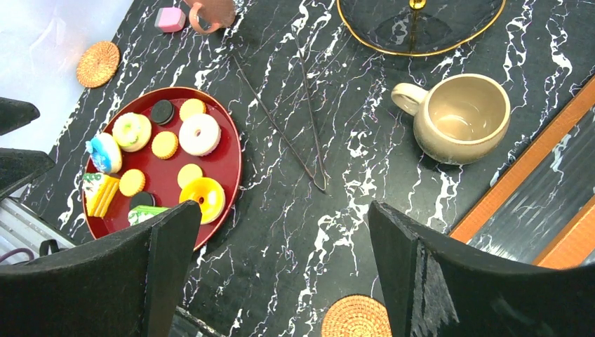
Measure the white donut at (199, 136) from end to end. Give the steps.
True size: about 6.8 cm
Edge pixels: (184, 150), (214, 119)
Apparent size = sqrt((214 - 184)^2 + (150 - 119)^2) = 43 px
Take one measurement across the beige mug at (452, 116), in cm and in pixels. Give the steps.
True size: about 10.0 cm
Edge pixels: (447, 78), (459, 164)
Apparent size = sqrt((459 - 447)^2 + (164 - 78)^2) = 87 px
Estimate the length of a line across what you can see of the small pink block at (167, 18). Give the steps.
True size: about 5.5 cm
Edge pixels: (157, 16), (184, 23)
Apparent size = sqrt((184 - 157)^2 + (23 - 16)^2) = 28 px
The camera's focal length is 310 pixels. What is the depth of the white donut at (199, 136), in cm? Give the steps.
Depth = focal length * true size / apparent size = 310 * 6.8 / 43 = 49.0 cm
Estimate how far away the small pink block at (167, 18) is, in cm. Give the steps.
Depth = focal length * true size / apparent size = 310 * 5.5 / 28 = 60.9 cm
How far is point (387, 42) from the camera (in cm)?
47.4
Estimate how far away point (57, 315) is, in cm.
6.2
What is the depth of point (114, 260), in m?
0.08
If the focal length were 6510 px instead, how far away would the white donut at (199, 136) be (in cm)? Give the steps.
Depth = focal length * true size / apparent size = 6510 * 6.8 / 43 = 1029.5 cm
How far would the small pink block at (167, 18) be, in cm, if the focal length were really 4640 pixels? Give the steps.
Depth = focal length * true size / apparent size = 4640 * 5.5 / 28 = 911.4 cm
